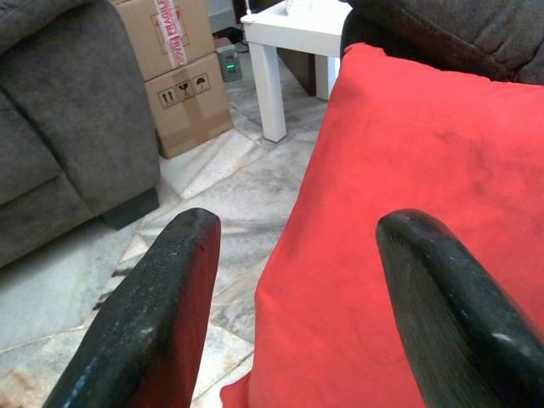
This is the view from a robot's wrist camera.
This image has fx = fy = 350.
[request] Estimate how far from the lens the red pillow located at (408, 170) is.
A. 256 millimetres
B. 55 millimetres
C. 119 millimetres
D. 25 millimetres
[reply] A.
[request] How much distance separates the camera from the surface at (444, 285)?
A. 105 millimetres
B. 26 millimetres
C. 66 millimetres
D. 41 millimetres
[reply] C.
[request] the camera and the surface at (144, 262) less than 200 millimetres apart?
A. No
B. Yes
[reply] B.
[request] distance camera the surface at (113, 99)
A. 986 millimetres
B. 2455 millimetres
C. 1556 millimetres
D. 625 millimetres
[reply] D.
